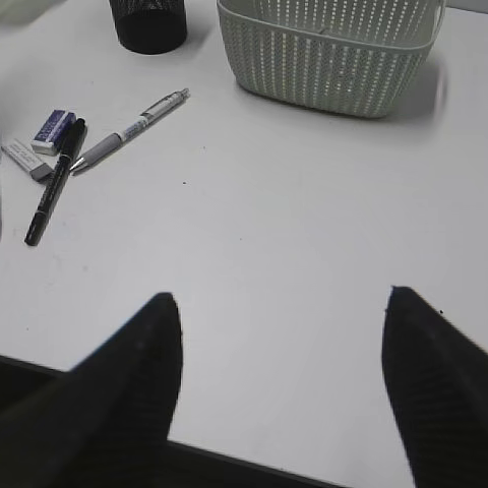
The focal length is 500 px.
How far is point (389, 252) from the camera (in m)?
0.40
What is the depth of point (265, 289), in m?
0.37
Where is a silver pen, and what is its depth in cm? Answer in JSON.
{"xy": [177, 99], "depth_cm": 49.1}
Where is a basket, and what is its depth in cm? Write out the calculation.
Pixel: (344, 56)
Opposite edges: (229, 58), (424, 58)
Size in the image = 424 − 229 = 195 px
Actual size ≈ 18.1 cm
Distance = focal length × actual size ÷ size in the image = 500 × 18.1 ÷ 195 = 46.4 cm
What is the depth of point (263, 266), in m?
0.39
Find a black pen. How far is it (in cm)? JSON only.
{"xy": [77, 131], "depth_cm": 45.4}
